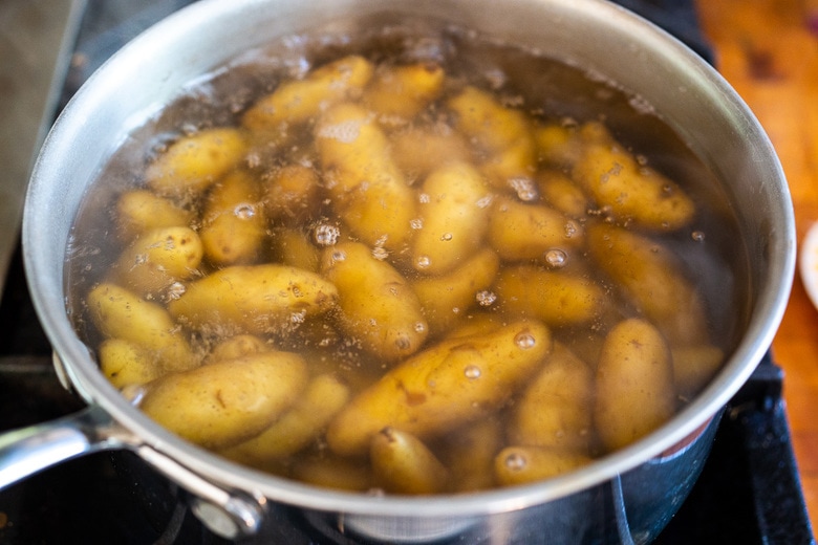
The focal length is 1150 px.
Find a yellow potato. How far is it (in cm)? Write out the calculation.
Location: (444, 386)
Edge pixels: (328, 438), (551, 338)
Apparent size = √((551 − 328)² + (438 − 338)²) = 244 px
Actual size ≈ 8.8 cm
Depth = focal length × actual size / apparent size = 1150 × 8.8 / 244 = 41.5 cm
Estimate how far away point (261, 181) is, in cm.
48.4
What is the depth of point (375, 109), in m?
0.513
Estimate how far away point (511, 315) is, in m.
0.442
